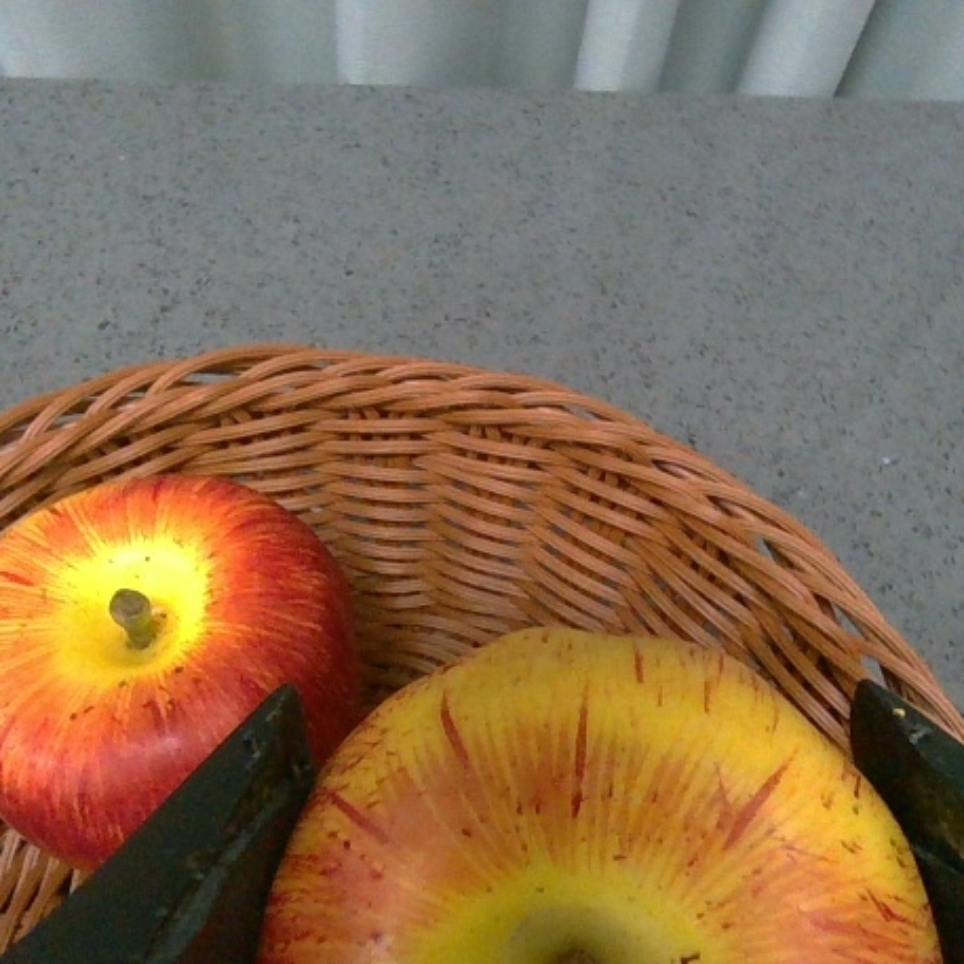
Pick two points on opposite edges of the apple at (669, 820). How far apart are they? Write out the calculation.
True size ≈ 5.5 cm
Endpoints: (304, 820), (893, 820)
Size in pixels = 893 - 304 = 589 px
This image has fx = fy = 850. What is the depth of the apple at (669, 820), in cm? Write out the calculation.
Depth = focal length * true size / size in pixels = 850 * 5.5 / 589 = 7.9 cm
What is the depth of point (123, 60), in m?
0.347
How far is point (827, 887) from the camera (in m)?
0.069
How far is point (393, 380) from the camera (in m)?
0.186
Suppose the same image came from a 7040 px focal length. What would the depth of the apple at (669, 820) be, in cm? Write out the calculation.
Depth = focal length * true size / size in pixels = 7040 * 5.5 / 589 = 65.7 cm
